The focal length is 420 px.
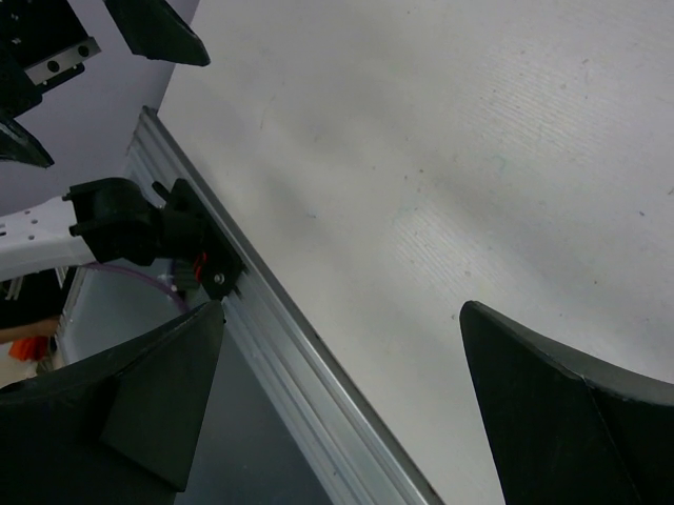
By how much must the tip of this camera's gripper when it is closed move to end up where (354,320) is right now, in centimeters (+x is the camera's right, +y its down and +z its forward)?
(1.0, 3.9, 23.4)

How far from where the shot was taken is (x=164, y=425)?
100mm

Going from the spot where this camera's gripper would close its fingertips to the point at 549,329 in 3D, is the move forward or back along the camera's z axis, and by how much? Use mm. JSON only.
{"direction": "forward", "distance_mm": 126}

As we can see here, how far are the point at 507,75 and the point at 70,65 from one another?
0.942ft

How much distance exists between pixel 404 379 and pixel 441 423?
4.5cm

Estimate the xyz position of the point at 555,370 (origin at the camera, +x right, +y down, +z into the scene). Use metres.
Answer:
(0.043, 0.023, 0.084)

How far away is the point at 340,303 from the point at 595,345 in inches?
8.37

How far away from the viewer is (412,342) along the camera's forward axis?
34.3cm

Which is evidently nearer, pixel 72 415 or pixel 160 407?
pixel 72 415

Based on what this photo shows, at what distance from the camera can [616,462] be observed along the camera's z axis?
6.5 centimetres

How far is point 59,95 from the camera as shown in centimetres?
60.6

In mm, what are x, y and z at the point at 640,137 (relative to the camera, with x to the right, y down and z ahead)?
(178, -74, 247)

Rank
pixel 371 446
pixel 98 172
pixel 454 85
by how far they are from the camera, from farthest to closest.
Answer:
pixel 98 172, pixel 371 446, pixel 454 85

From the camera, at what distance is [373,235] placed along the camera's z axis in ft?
1.227

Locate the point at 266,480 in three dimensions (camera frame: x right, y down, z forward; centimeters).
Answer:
(-8.5, 24.1, 44.7)

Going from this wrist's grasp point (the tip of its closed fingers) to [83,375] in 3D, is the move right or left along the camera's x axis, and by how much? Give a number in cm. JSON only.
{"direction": "left", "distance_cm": 4.9}

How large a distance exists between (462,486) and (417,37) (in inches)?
14.41

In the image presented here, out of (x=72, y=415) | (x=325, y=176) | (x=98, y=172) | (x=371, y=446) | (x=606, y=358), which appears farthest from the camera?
(x=98, y=172)

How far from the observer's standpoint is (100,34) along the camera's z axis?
1.923ft

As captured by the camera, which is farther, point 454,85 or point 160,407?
point 454,85

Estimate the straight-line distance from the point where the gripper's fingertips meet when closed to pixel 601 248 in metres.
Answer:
0.197

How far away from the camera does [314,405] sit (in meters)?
0.409

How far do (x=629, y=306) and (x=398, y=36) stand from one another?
28.5 cm

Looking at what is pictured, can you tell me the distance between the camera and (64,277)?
1013 mm

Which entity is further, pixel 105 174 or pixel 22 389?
pixel 105 174

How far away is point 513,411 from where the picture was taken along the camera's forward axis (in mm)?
105

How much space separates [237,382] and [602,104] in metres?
0.445
